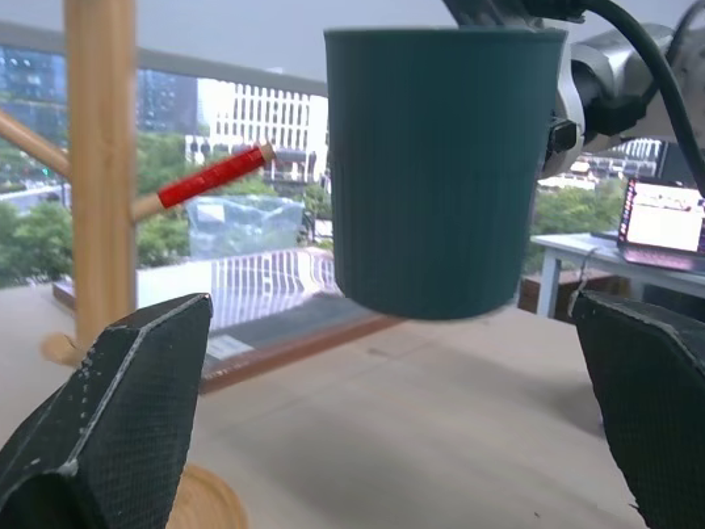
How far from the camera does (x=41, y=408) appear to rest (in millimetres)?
63

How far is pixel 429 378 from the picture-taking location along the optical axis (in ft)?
1.523

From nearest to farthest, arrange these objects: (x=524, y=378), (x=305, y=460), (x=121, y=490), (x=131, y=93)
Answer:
(x=121, y=490), (x=131, y=93), (x=305, y=460), (x=524, y=378)

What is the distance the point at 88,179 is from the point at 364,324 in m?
0.371

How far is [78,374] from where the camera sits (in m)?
0.065

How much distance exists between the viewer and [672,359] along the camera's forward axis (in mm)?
70

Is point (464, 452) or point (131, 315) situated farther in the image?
point (464, 452)

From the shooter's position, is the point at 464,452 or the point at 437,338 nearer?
the point at 464,452

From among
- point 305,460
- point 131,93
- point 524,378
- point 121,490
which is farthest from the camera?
point 524,378

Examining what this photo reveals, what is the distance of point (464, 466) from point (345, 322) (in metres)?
0.229

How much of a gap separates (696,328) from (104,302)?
0.673ft

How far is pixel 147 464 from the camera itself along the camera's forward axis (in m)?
0.070

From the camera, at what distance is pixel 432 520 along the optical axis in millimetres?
282

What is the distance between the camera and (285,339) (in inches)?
18.92

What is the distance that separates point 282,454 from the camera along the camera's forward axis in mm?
329

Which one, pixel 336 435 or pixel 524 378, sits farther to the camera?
pixel 524 378

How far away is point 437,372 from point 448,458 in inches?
5.53

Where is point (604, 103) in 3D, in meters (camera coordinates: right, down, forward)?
(0.140, -0.090, 0.292)

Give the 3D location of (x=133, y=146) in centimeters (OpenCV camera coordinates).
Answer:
(-8.2, -4.5, 19.6)

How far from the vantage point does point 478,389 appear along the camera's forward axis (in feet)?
1.479

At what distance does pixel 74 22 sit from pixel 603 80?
258mm

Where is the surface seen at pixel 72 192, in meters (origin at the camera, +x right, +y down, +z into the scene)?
(-0.111, -0.029, 0.205)

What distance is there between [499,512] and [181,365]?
26.8cm
